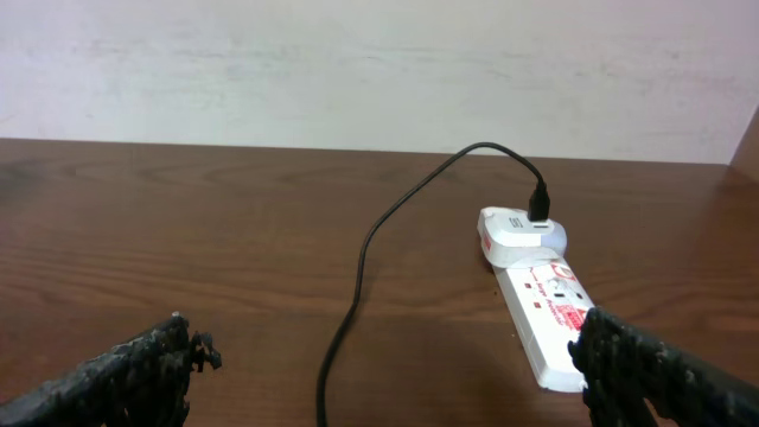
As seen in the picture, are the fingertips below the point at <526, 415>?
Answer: No.
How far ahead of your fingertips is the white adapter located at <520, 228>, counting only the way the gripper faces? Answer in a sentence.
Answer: The approach depth from the fingertips to the white adapter located at <520, 228> is about 0.232m.
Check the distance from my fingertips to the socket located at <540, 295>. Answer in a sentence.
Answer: From the end effector fingertips to the socket located at <540, 295> it is 0.260m.
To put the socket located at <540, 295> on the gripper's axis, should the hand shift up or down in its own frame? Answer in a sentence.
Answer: In the gripper frame, the vertical direction toward the socket located at <540, 295> is down.
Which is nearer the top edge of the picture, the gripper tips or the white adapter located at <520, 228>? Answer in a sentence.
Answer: The white adapter located at <520, 228> is nearer the top of the picture than the gripper tips.
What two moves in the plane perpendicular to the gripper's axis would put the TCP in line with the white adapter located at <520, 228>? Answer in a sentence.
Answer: The in-plane displacement from the gripper axis to the white adapter located at <520, 228> amounts to 0.126m right and 0.083m down.
